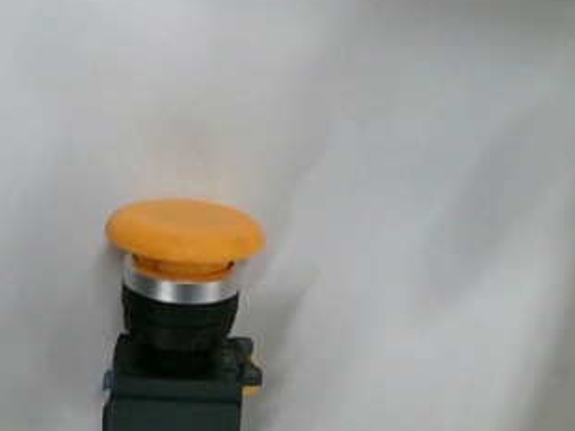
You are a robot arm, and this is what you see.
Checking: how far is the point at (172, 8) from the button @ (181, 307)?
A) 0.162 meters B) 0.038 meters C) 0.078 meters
C
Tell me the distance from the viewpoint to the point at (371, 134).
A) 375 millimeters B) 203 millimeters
B
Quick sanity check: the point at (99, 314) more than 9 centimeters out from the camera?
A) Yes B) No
A
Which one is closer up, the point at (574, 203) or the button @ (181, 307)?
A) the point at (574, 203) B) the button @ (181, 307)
B
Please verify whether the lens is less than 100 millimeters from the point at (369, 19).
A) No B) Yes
A
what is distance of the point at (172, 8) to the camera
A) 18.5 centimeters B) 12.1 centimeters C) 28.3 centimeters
A
